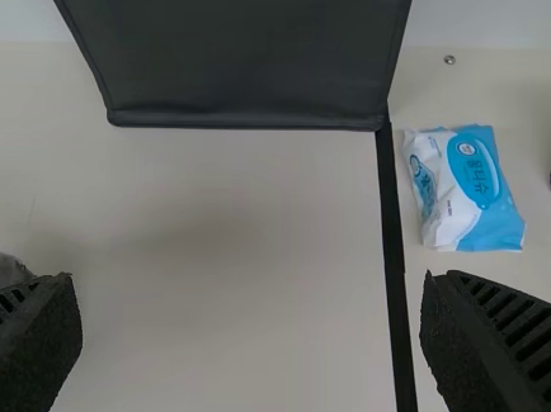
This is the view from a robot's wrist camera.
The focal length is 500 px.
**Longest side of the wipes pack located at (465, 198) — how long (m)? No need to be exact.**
0.12 m

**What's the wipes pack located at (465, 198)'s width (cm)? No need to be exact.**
8 cm

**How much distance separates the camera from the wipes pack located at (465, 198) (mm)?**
440 mm

